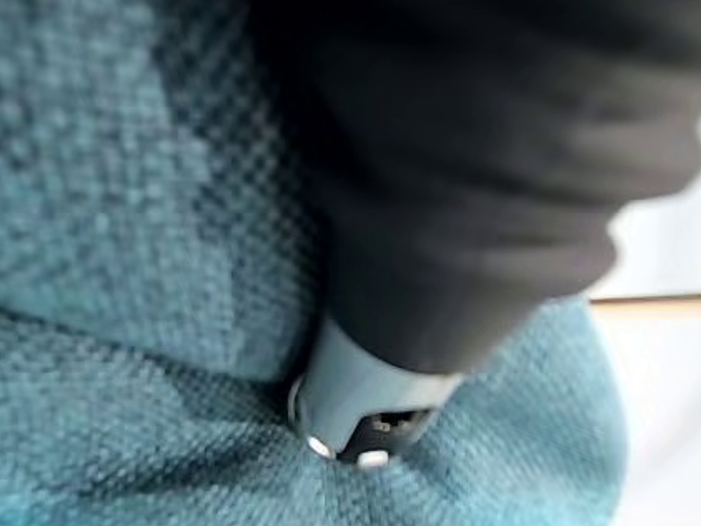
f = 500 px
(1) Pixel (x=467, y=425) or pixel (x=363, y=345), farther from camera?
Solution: I'd go with pixel (x=467, y=425).
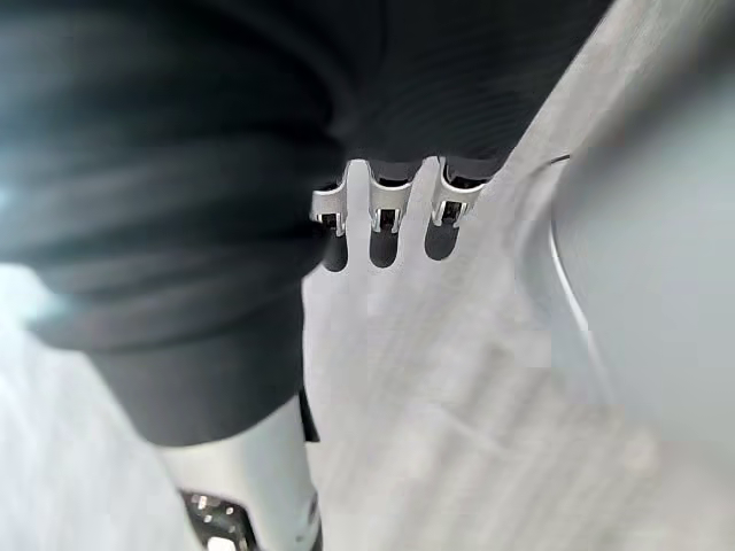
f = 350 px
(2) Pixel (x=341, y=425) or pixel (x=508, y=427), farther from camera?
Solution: I'd go with pixel (x=341, y=425).
